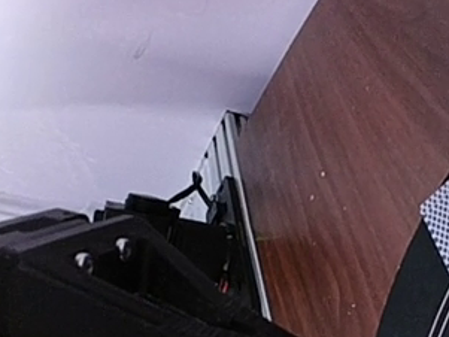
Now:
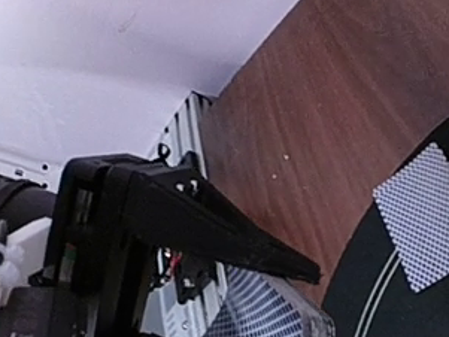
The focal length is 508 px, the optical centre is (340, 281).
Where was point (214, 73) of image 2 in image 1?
[246, 88]
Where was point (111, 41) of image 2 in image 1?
[129, 68]
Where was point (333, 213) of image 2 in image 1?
[378, 238]
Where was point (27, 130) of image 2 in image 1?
[60, 172]
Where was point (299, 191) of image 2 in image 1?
[339, 213]
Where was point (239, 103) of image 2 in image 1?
[272, 118]
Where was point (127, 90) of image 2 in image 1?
[157, 118]
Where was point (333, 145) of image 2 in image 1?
[371, 154]
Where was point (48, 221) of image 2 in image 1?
out of view
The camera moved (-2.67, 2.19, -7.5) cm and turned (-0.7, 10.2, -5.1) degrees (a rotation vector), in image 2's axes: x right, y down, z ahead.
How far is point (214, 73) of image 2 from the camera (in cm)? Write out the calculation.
Match in image 1: (246, 88)
Lens distortion: too large to triangulate
Depth by eye ~ 66.4 cm
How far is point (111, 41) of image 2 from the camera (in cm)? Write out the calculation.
Match in image 1: (129, 68)
Lens distortion: too large to triangulate
Depth by eye ~ 56.6 cm
